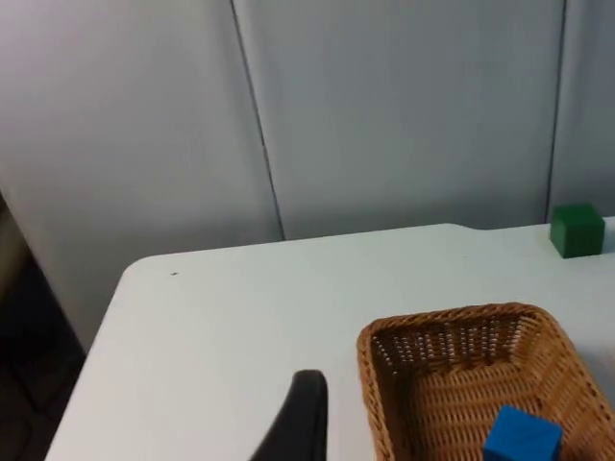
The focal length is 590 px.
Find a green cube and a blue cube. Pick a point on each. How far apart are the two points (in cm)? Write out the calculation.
Green cube: pixel (578, 231), depth ≈ 74.7 cm
Blue cube: pixel (522, 437), depth ≈ 48.5 cm
Gap in the image plane ≈ 23.8 cm
Depth gap = 74.7 − 48.5 = 26.2 cm
Straight-line distance = √(gap in the image plane² + depth gap²) = √(23.8² + 26.2²) = 35.4 cm
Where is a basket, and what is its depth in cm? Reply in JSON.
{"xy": [462, 383], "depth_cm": 61.0}
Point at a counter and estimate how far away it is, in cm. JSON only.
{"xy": [240, 317], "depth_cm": 76.7}
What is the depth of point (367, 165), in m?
0.893
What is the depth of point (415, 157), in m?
0.882
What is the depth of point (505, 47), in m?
0.779
